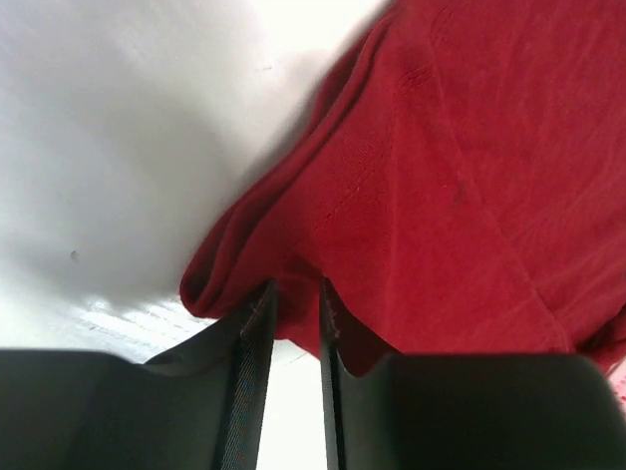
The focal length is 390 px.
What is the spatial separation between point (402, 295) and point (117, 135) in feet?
0.46

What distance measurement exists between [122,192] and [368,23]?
9.0cm

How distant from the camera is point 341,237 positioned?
5.70 inches

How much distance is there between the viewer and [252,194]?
12.4cm

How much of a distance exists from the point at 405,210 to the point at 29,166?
0.414 ft

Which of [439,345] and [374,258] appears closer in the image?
[374,258]

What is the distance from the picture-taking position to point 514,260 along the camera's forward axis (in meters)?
0.23

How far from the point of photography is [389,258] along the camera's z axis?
0.542ft

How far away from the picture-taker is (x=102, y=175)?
0.10 m

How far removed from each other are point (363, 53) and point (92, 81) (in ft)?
0.25

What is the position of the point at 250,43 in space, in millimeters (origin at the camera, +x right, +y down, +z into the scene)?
(-17, -53, 108)

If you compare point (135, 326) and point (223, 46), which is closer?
point (223, 46)

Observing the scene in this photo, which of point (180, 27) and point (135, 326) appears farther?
point (135, 326)

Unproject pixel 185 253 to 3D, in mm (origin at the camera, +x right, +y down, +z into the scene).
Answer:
(-41, 6, 125)

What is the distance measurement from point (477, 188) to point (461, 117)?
40mm

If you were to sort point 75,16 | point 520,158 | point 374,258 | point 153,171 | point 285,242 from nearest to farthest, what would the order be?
1. point 75,16
2. point 153,171
3. point 285,242
4. point 374,258
5. point 520,158

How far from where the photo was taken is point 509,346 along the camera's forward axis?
0.28 metres

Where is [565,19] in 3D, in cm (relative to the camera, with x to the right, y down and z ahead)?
(10.6, -9.1, 16.5)

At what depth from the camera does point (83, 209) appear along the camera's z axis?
0.339 feet

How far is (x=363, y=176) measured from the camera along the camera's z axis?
0.453ft

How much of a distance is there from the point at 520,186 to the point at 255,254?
150 millimetres

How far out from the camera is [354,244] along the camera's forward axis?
0.15 m

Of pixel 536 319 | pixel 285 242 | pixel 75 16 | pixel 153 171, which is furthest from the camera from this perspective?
pixel 536 319
